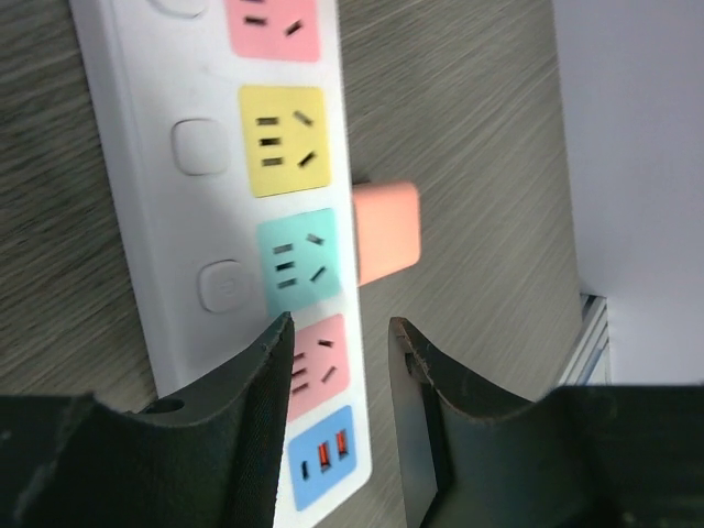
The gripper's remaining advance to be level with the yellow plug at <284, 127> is 4.3 cm.
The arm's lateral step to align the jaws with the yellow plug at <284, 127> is 1.9 cm left.
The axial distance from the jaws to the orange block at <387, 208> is 5.5 cm.
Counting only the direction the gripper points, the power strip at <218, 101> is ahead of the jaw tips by 3.4 cm.
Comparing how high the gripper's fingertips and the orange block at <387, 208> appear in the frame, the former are lower.
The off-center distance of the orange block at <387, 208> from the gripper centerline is 1.9 cm right.
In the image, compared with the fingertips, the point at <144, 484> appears lower.
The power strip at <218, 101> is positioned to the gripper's left.
